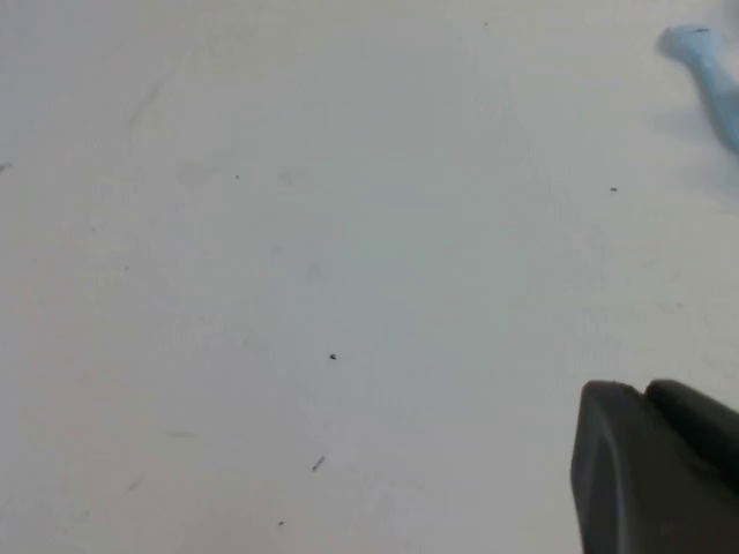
**Question:** I want to know how far the blue fork at (702, 64) is from the camera. Roughly is fine.
**Answer:** Around 43 cm

**Question:** Quick one: depth of pixel (605, 203)? Roughly is fine.
**Answer:** Around 36 cm

**Question:** Is pixel (328, 324) less than 13 cm away from where the picture was taken?
**Answer:** No

**Question:** What's the depth of pixel (91, 478) in this frame? Roughly is fine.
**Answer:** Around 28 cm

**Question:** What distance is pixel (322, 416) from the camera at? Roughly is fine.
**Answer:** Around 28 cm

